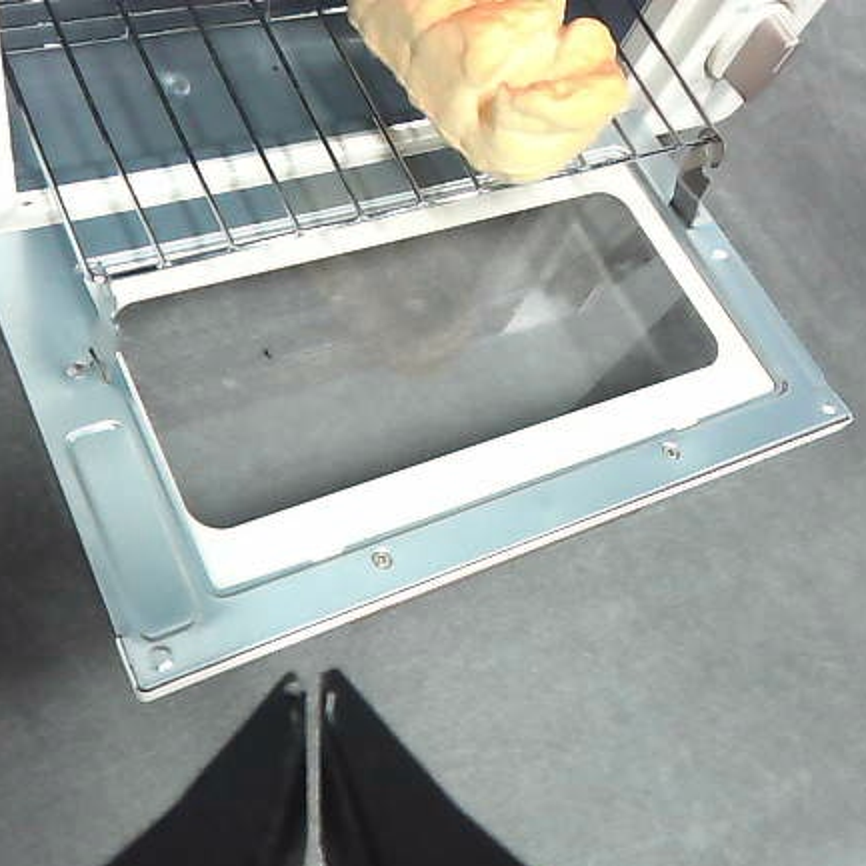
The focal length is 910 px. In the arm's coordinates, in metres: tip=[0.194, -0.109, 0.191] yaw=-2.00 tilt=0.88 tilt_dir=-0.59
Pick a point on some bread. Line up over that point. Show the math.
Bread: at (521, 89)
Going straight down, the gripper lands at: (210, 836)
Gap right in the picture: about 0.077 m
Gap up in the picture: about 0.209 m
Picture right, in the arm's axes = (cos(yaw), sin(yaw)) = (cos(-2.00), sin(-2.00)) = (-0.416, -0.909)
Picture up, in the arm's axes = (-sin(yaw), cos(yaw)) = (0.909, -0.416)
Move = gap right * picture right + gap up * picture up = 0.077 * (-0.416, -0.909) + 0.209 * (0.909, -0.416) = (0.158, -0.157) m
New position = tip + move = (0.194, -0.109) + (0.158, -0.157) = (0.352, -0.266) m
Length of the move = sqrt(0.158^2 + (-0.157)^2) = 0.223 m
Lined up to begin with (within 0.02 m)? 0.223 >= 0.02, so no
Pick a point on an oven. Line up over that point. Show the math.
Oven: at (337, 371)
Going straight down, the gripper lands at: (210, 836)
Gap right in the picture: about 0.040 m
Gap up in the picture: about 0.174 m
Picture right, in the arm's axes = (cos(yaw), sin(yaw)) = (cos(-2.00), sin(-2.00)) = (-0.416, -0.909)
Picture up, in the arm's axes = (-sin(yaw), cos(yaw)) = (0.909, -0.416)
Move = gap right * picture right + gap up * picture up = 0.040 * (-0.416, -0.909) + 0.174 * (0.909, -0.416) = (0.142, -0.109) m
New position = tip + move = (0.194, -0.109) + (0.142, -0.109) = (0.336, -0.218) m
Length of the move = sqrt(0.142^2 + (-0.109)^2) = 0.179 m
Lined up to begin with (within 0.02 m)? 0.179 >= 0.02, so no
